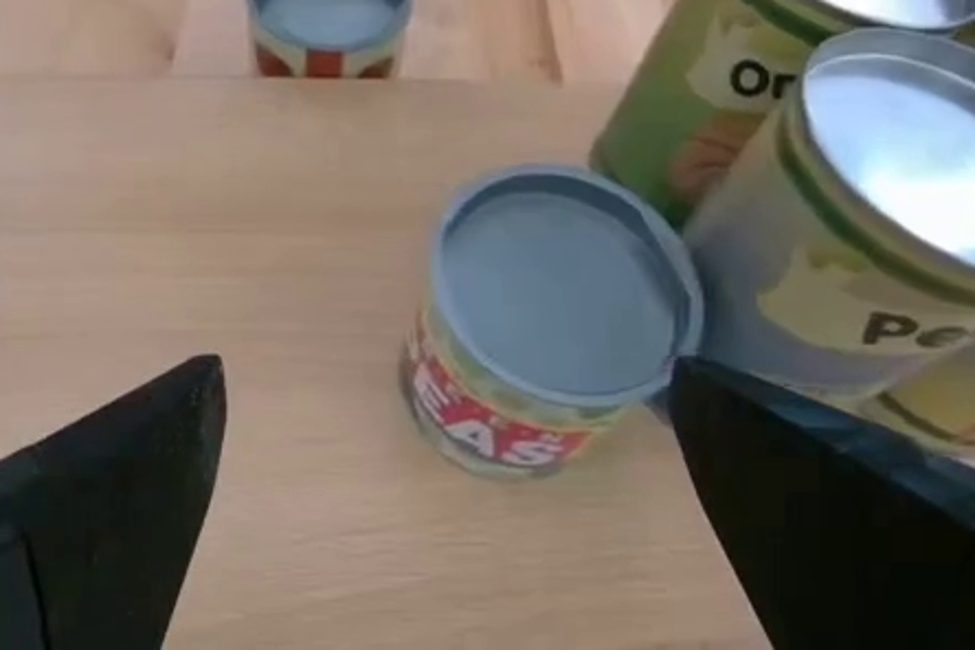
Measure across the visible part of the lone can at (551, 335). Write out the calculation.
Real size ≈ 6.1 cm
Endpoints: (453, 201), (614, 421)
Size in pixels = √((614 − 453)² + (421 − 201)²) = 273 px
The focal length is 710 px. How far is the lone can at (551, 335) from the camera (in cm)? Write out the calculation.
Distance from the camera = focal length × real size ÷ size in pixels = 710 × 6.1 ÷ 273 = 15.9 cm
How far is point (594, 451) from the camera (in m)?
0.200
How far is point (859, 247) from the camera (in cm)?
13.3
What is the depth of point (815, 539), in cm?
7.6
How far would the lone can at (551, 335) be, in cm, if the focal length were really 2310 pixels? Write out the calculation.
Distance from the camera = focal length × real size ÷ size in pixels = 2310 × 6.1 ÷ 273 = 51.6 cm
